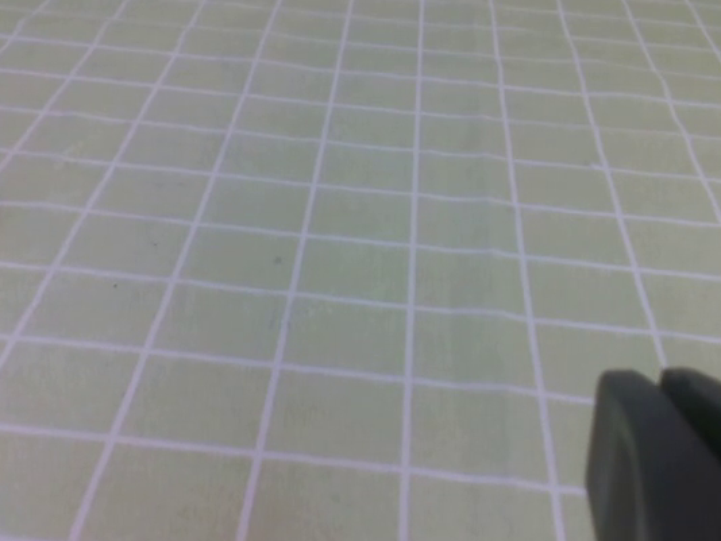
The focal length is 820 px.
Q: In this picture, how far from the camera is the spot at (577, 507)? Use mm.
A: 261 mm
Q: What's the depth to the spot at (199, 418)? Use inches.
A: 10.9 in
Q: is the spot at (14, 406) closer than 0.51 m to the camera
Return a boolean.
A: true
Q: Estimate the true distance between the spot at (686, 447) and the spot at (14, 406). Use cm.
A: 23.9 cm
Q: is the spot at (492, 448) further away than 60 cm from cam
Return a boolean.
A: false
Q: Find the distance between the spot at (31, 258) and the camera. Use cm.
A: 33.4 cm
